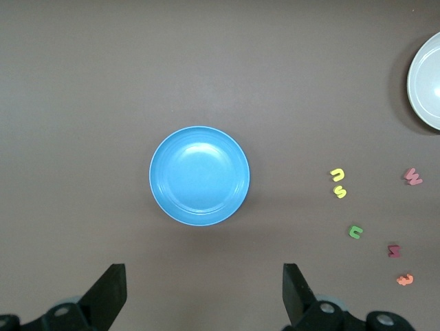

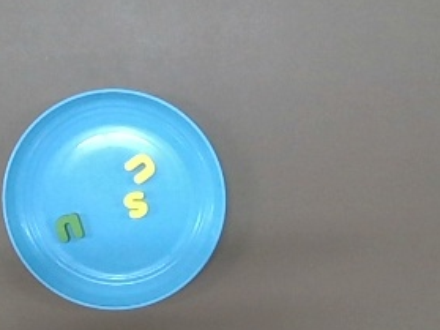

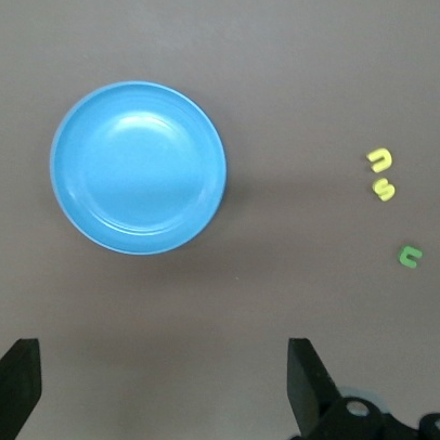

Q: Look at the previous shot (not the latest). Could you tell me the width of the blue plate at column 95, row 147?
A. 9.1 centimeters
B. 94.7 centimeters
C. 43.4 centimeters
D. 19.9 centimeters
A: D
